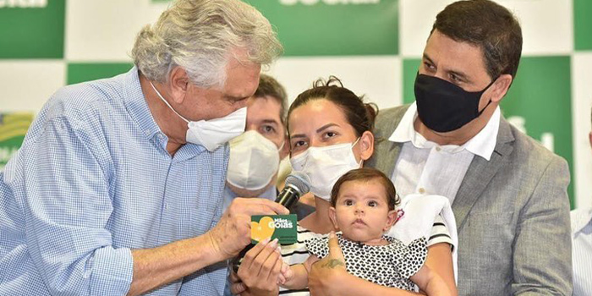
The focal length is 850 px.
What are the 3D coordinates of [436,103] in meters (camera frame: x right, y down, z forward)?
(0.51, -0.16, 3.10)

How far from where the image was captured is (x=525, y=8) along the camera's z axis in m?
4.25

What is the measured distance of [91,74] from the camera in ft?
14.5

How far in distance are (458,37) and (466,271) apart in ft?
2.76

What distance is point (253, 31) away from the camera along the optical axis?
2674 millimetres

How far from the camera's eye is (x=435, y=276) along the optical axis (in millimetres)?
2650

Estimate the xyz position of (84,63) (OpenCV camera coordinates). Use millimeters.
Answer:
(-1101, -443, 4445)

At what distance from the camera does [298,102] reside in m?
3.10

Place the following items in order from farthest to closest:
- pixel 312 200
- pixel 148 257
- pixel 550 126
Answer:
pixel 550 126
pixel 312 200
pixel 148 257

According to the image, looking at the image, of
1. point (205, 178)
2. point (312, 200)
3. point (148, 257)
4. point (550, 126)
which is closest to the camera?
point (148, 257)

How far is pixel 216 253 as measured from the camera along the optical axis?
2512mm

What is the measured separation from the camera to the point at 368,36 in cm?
432

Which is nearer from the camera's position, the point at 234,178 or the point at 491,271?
the point at 491,271

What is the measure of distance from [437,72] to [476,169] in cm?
38

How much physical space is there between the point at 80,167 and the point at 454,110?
1.38 m

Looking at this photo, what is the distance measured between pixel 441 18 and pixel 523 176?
2.16 ft

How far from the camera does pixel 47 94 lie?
448 cm

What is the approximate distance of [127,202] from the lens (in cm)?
258

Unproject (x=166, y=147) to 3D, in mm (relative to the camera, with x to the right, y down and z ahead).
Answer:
(-422, -1, 2768)

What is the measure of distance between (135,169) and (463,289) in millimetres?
1204

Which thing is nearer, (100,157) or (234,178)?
(100,157)

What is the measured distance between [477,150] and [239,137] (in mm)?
1021

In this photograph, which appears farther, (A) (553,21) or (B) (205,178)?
(A) (553,21)
